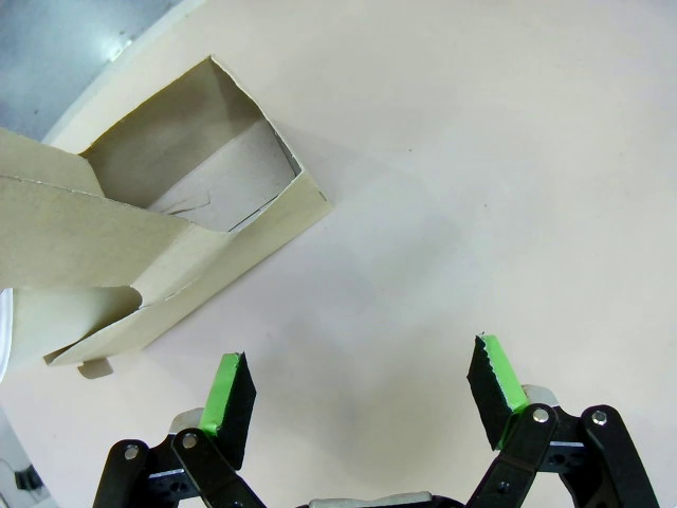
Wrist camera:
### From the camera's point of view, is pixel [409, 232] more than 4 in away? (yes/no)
yes

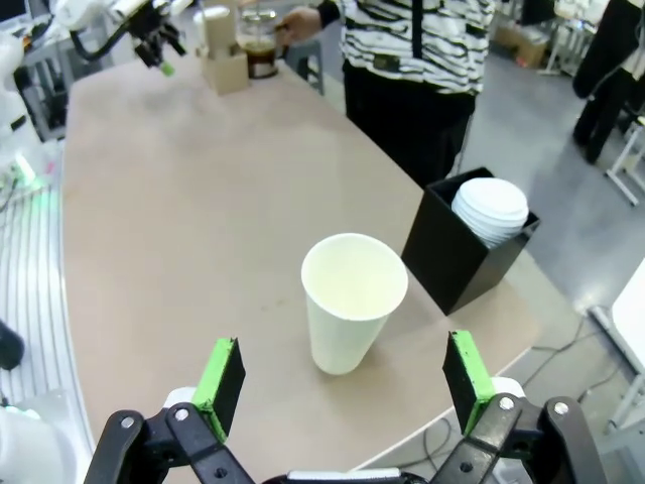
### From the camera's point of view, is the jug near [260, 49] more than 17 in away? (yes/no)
yes

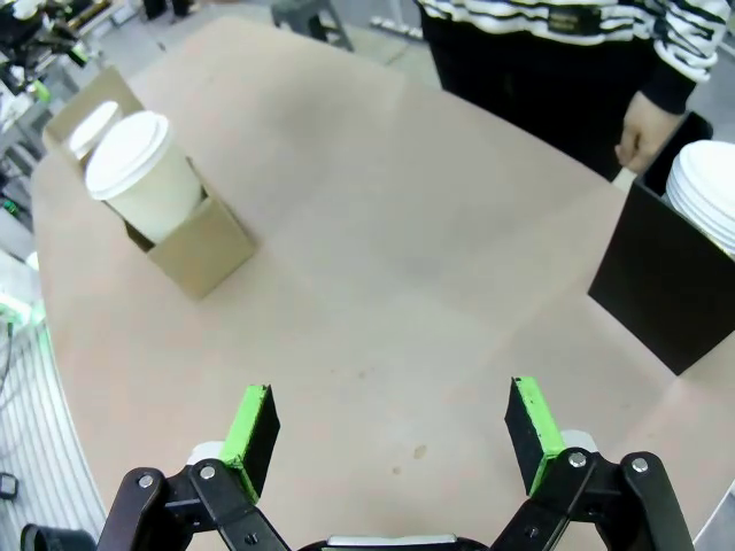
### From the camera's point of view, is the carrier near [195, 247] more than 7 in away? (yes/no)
yes

